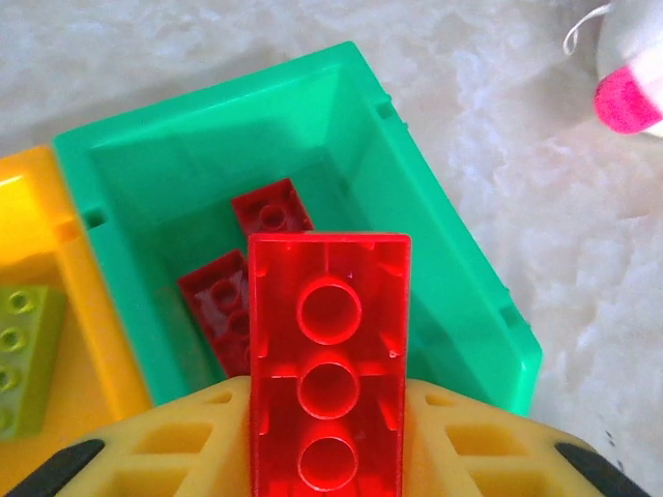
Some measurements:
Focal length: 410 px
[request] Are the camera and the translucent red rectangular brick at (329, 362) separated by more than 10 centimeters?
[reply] no
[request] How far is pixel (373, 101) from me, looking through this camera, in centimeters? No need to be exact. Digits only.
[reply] 16
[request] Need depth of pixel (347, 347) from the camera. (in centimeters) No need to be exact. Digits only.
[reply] 8
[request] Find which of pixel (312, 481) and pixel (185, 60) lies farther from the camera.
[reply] pixel (185, 60)
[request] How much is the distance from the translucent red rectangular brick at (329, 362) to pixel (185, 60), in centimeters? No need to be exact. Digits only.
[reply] 23
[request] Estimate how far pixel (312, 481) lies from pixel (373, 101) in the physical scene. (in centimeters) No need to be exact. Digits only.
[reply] 13
